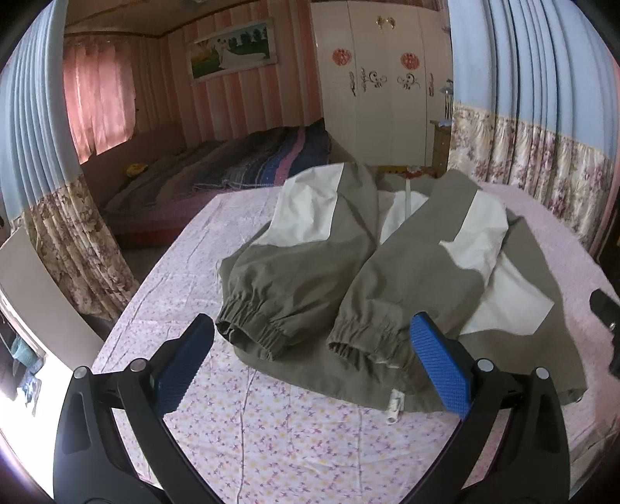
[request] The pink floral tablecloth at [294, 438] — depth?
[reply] 17.1 cm.
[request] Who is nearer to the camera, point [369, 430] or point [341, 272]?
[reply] Point [369, 430].
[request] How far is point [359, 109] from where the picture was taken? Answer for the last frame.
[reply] 224.0 cm.
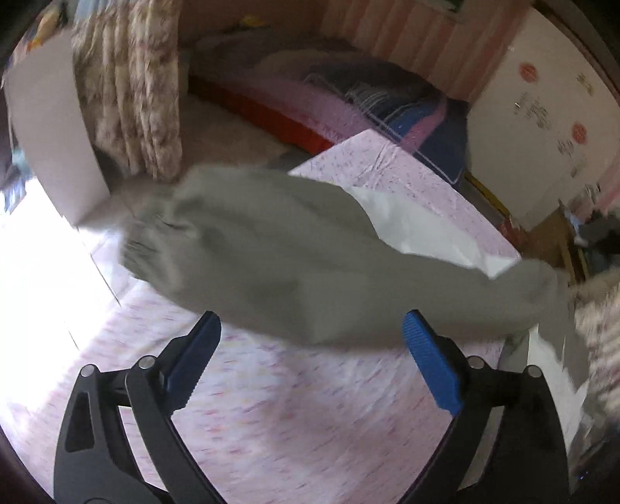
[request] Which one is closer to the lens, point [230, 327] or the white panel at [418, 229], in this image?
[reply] Point [230, 327].
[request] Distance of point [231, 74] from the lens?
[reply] 116.1 cm.
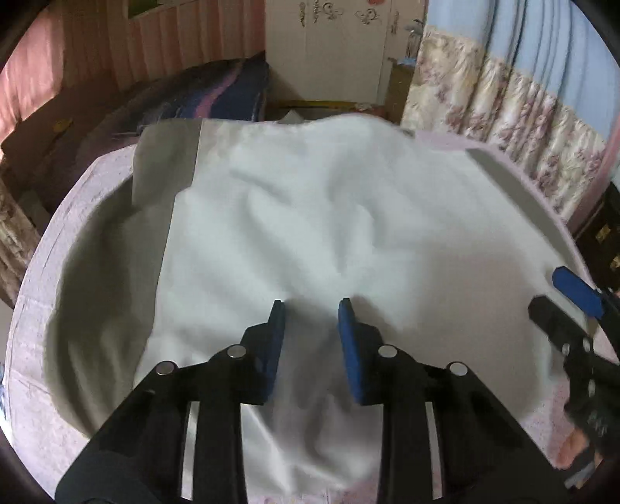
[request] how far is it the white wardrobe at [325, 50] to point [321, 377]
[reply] 254.7 cm.
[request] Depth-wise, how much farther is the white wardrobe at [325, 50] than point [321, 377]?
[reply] 160.9 cm.
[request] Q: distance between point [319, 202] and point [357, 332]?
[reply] 10.7 cm.
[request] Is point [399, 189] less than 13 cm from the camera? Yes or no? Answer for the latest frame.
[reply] No.
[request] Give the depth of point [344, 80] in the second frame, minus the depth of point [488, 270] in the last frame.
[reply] 86.8 cm.
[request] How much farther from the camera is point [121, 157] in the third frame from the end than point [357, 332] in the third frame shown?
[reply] 177.6 cm.
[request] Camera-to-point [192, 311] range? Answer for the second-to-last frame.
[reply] 14.8 cm.
